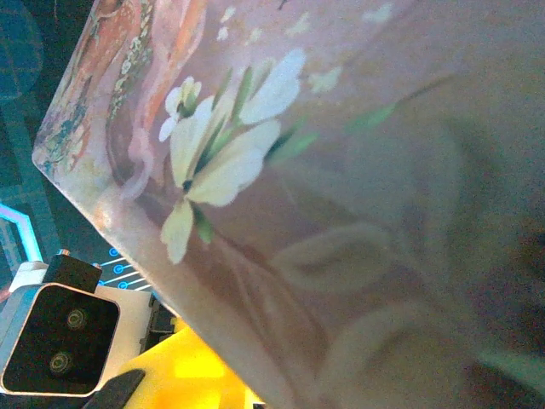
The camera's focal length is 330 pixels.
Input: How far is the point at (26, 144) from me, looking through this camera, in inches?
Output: Looks like 20.1 in.
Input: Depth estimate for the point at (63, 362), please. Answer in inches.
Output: Around 5.5 in.
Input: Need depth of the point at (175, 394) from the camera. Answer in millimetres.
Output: The depth is 56 mm.
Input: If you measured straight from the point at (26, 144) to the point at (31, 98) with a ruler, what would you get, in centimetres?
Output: About 7.0 cm, straight-line.
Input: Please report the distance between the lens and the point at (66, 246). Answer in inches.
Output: The depth is 22.6 in.
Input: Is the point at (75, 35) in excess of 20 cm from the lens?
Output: Yes
